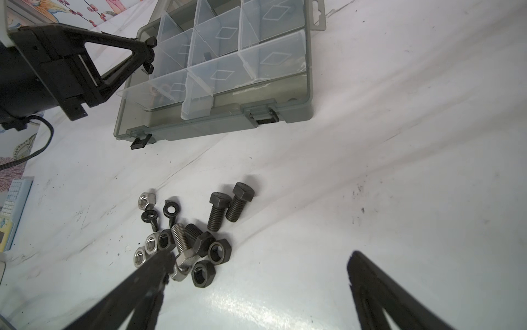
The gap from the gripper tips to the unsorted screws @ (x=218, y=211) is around 0.13 metres.
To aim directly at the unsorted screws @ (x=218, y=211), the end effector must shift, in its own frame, down.
